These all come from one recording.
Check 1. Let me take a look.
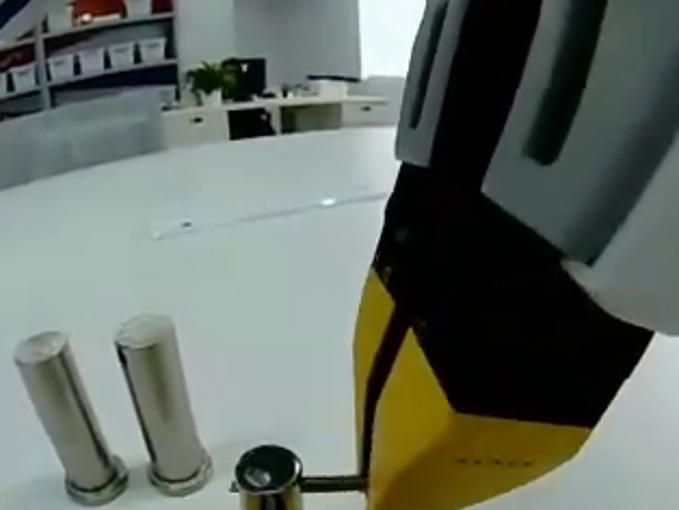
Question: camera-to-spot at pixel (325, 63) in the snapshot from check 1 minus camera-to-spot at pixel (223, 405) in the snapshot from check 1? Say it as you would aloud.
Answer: one hundred seventy-four inches

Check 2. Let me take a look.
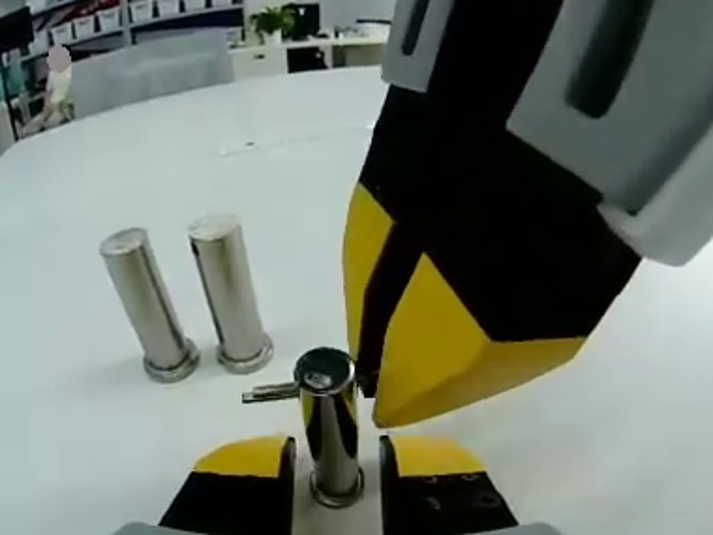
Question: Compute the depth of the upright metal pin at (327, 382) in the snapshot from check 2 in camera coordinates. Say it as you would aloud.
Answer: three inches

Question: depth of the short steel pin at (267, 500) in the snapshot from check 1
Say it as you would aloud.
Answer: three inches

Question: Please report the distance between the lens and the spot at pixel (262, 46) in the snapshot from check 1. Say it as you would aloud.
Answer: one hundred ninety-nine inches

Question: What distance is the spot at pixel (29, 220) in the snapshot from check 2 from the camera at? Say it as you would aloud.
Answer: twelve inches

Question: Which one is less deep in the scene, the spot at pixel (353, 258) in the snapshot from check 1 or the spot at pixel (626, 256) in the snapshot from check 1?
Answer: the spot at pixel (626, 256) in the snapshot from check 1

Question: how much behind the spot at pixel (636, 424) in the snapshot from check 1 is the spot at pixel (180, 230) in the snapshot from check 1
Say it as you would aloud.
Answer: ten inches

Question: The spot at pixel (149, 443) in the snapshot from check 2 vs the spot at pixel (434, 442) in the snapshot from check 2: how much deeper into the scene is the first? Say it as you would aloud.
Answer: one inch

